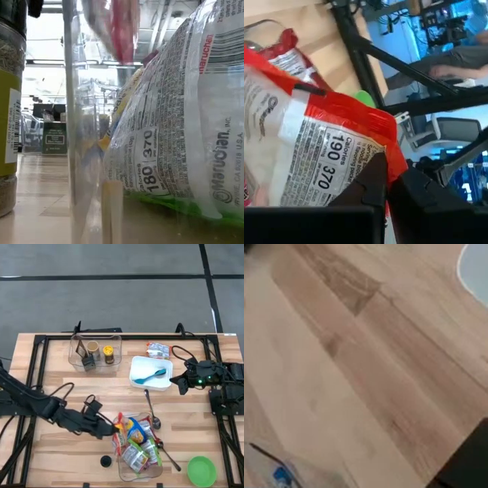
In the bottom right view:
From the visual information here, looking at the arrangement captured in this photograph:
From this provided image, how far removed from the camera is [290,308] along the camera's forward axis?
0.55 metres

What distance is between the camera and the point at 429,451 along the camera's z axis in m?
0.35

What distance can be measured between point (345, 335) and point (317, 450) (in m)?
0.11

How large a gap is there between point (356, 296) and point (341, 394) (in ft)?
0.33

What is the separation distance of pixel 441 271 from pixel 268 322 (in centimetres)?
23.4

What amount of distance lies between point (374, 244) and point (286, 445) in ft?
0.69

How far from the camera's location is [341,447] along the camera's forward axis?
0.41 m

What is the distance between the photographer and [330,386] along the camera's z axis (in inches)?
17.77

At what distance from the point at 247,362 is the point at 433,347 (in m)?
0.26

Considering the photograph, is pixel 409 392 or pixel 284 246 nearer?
pixel 409 392

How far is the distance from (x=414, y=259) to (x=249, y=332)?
23.6 cm

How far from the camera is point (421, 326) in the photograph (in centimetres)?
40.1

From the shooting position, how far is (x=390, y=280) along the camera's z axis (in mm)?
451

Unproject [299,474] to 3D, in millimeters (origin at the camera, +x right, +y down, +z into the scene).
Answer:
(-54, 92, 433)

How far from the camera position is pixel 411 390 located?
0.38m

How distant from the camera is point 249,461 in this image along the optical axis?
1.607 feet

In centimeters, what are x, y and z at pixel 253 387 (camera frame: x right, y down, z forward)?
(-11.3, 2.2, 53.6)

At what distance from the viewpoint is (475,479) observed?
0.237 ft

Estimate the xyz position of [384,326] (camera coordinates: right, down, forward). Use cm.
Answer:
(1.8, -3.5, 43.2)
